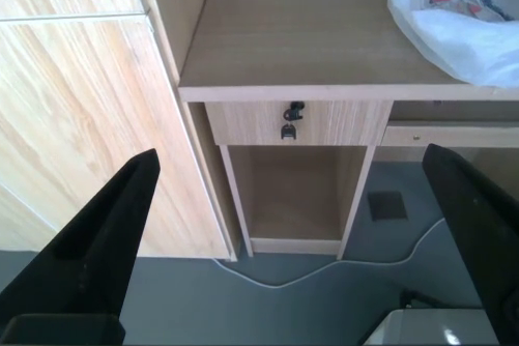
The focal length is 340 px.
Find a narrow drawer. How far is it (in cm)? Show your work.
Location: (339, 123)
Opposite edges: (211, 124), (386, 123)
Size in pixels = √((386 − 211)² + (124 − 123)²) = 175 px
Physical size ≈ 29.3 cm
Distance = focal length × physical size ÷ size in pixels = 340 × 29.3 ÷ 175 = 56.9 cm
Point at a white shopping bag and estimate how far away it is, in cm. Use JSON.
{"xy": [493, 28], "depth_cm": 45.4}
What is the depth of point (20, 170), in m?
0.664
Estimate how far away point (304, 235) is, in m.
0.983
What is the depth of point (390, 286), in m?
1.010
